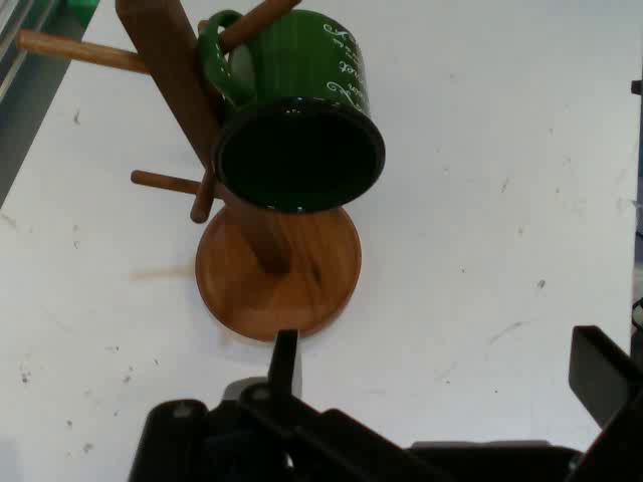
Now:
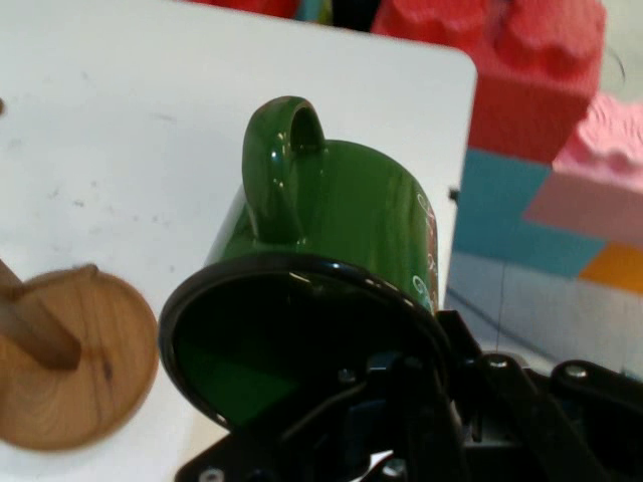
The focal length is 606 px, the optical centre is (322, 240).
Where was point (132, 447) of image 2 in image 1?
[344, 337]
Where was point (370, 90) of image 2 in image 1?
out of view
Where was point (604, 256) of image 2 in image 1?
out of view
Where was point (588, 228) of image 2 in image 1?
out of view
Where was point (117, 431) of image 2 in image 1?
[330, 324]
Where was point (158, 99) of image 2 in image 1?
hidden
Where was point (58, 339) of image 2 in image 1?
[281, 240]
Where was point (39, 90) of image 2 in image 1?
hidden
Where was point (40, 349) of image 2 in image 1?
[267, 249]
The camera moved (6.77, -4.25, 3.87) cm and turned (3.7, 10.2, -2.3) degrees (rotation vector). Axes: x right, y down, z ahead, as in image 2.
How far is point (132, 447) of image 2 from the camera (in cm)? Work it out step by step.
Same point in image 1: (344, 337)
Lens distortion: small
With the camera's turn undone = (344, 337) rotated by (-3.7, -10.2, 2.3) degrees = (230, 378)
Shift in x = 230 - 132 = 98 px
Pixels from centre = 230 - 322 = -92 px
Depth = (focal length * move right - pixels from centre * move ahead) / shift = (606 * 6.77 - (-92) * 3.87) / 98 = (4102.62 - (-356.04)) / 98 = 4458.66 / 98 = 45.5 cm
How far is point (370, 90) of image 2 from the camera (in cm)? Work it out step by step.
Same point in image 1: out of view, so can't triangulate
Estimated depth: about 65.0 cm
